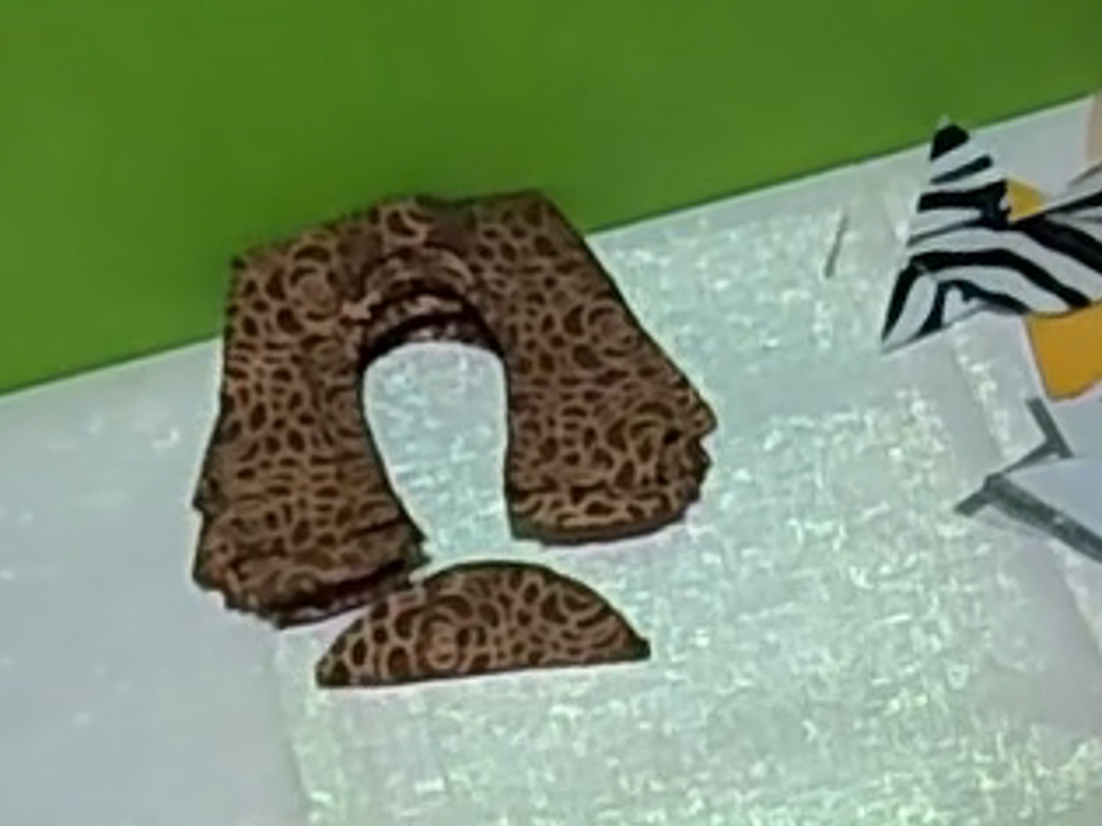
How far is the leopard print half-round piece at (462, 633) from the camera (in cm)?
66.4
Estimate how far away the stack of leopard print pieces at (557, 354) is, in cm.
69.0
